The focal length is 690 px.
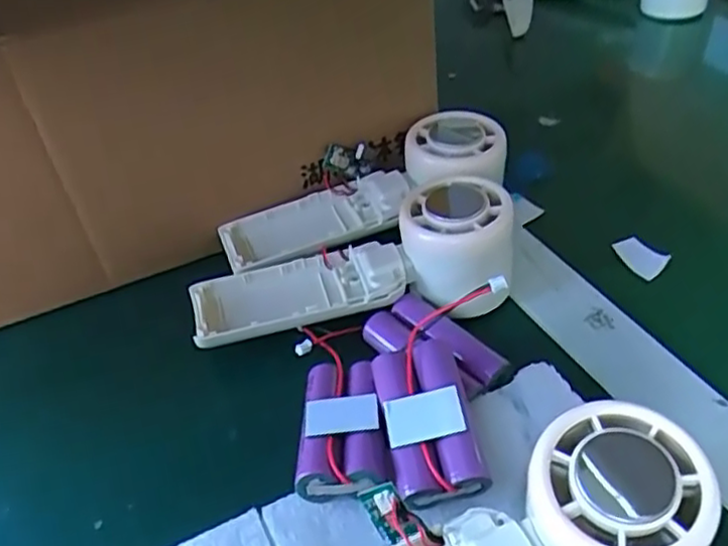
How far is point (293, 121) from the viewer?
0.535m

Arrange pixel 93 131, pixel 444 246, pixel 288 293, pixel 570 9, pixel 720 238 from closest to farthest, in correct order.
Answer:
pixel 444 246 → pixel 288 293 → pixel 93 131 → pixel 570 9 → pixel 720 238

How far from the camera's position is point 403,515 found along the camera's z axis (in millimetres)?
240

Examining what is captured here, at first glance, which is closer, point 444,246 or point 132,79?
point 444,246

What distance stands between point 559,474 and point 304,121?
0.382 m

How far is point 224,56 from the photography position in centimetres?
39.5

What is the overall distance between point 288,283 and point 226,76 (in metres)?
0.144

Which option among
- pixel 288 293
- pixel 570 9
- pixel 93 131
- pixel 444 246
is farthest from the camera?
pixel 570 9

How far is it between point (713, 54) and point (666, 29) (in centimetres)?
5.6

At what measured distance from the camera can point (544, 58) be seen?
0.640 metres

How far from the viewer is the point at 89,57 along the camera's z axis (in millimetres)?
341

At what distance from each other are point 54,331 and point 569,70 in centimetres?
51.1

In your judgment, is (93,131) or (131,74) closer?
(131,74)

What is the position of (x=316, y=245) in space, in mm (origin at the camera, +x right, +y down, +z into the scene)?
(-26, -15, 372)

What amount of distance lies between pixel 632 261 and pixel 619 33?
365 millimetres

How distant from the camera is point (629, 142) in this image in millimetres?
700

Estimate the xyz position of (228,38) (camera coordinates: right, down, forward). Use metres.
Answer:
(-0.073, -0.126, 0.374)

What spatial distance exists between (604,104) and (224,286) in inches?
19.19

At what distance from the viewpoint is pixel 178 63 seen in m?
0.380

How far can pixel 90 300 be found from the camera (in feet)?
1.285

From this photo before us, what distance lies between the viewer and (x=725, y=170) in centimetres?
70.6

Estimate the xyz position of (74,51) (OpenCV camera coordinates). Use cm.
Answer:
(-13.7, -10.5, 32.8)

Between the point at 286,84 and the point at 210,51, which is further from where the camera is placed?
the point at 286,84
